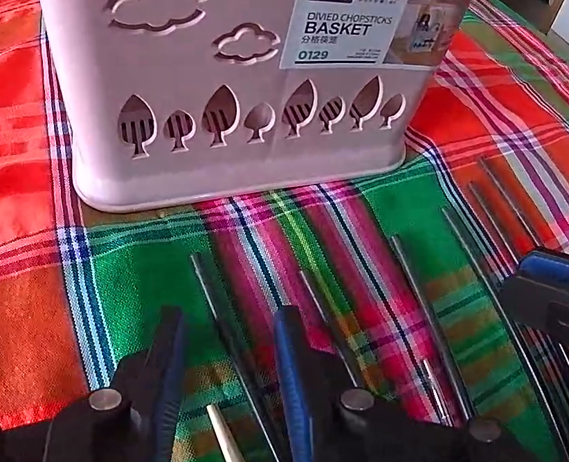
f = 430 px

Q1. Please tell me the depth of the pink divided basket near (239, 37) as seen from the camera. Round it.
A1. I'd say 11 cm.

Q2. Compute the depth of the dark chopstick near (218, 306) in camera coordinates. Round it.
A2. About 14 cm.

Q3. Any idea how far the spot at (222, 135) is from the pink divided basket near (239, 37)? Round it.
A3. About 4 cm.

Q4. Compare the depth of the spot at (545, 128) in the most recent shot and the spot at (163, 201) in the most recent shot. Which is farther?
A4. Probably the spot at (545, 128) in the most recent shot.

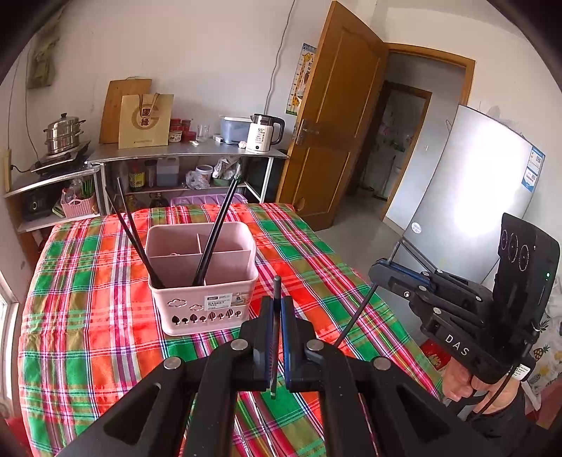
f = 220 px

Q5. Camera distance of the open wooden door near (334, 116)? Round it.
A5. Somewhere near 131 cm.

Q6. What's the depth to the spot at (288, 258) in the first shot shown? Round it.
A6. Estimated at 15 cm.

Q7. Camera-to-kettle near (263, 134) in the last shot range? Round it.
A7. Roughly 114 cm.

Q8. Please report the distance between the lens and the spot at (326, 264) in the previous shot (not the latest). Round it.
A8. Estimated at 15 cm.

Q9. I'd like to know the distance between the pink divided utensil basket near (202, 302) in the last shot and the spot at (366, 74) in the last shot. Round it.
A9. Best guess: 186 cm.

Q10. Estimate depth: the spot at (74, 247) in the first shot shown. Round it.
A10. Close to 13 cm.

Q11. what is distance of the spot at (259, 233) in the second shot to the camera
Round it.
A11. Depth: 57 cm.

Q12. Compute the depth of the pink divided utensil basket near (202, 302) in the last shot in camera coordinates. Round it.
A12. Around 27 cm.

